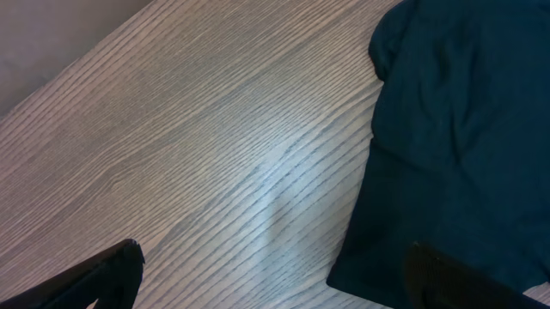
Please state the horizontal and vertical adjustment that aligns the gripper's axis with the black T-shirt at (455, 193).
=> 17.1 centimetres right, then 7.1 centimetres down
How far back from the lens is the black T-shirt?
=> 26.0 centimetres
